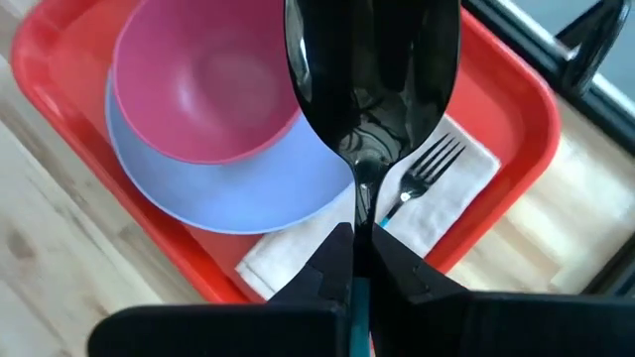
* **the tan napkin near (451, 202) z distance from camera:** 11.7 in
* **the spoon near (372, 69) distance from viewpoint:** 3.4 in
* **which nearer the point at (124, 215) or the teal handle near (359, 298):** the teal handle near (359, 298)
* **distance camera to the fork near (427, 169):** 11.8 in
